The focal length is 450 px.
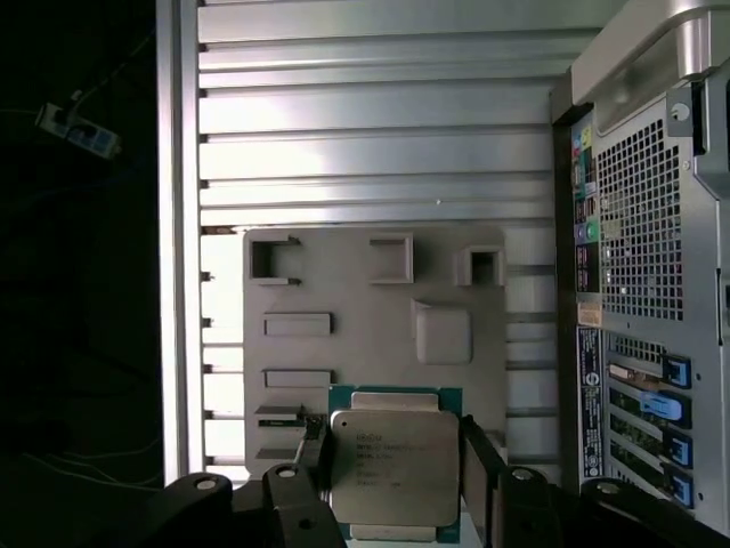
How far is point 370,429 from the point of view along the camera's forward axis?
150 mm

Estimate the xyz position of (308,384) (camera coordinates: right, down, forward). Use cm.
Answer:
(-4.4, 8.2, 36.7)

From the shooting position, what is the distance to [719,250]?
0.674 ft

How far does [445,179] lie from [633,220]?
149 mm

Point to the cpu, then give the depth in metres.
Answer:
[394, 466], 0.149 metres

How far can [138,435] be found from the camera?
123.3 centimetres

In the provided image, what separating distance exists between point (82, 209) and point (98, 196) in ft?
0.184

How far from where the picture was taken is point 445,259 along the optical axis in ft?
1.229

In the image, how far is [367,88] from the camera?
0.383m

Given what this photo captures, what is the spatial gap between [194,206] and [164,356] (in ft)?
0.435

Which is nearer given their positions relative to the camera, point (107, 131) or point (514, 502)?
point (514, 502)

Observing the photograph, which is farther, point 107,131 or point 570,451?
point 107,131

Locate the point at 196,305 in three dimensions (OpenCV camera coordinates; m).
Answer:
(-0.143, 0.020, 0.389)

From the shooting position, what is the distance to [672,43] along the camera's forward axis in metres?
0.223

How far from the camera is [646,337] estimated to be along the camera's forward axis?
264 mm

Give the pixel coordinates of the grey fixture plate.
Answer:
(343, 378)

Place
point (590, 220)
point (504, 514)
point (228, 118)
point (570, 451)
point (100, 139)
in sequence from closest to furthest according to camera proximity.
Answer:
point (504, 514) < point (590, 220) < point (570, 451) < point (228, 118) < point (100, 139)

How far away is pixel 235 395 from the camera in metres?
0.388

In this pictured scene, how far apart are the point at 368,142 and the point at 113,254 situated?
3.572ft
